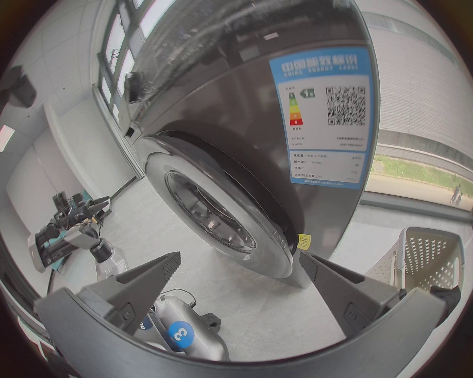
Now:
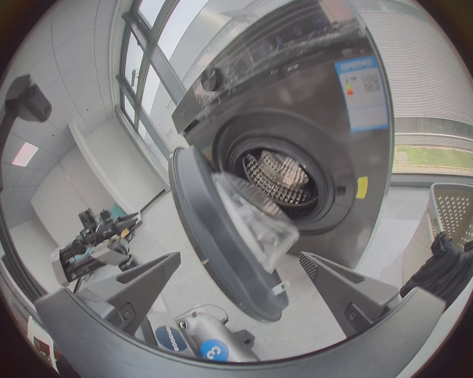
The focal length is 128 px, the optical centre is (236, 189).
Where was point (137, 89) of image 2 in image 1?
[115, 69]
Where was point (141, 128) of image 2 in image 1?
[115, 110]
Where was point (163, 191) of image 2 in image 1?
[134, 178]
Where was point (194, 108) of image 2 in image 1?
[127, 116]
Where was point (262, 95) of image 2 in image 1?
[173, 114]
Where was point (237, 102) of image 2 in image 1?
[155, 118]
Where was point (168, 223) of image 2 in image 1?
[135, 215]
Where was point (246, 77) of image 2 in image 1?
[153, 89]
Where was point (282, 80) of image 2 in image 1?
[190, 95]
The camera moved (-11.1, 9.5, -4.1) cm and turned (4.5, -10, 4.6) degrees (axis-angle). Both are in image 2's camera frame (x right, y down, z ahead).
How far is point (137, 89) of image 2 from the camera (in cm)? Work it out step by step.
Match in image 1: (115, 69)
Lens distortion: too large to triangulate
Estimated depth ≈ 148.1 cm
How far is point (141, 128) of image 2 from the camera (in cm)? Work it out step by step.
Match in image 1: (115, 110)
Lens distortion: too large to triangulate
Estimated depth ≈ 246.9 cm
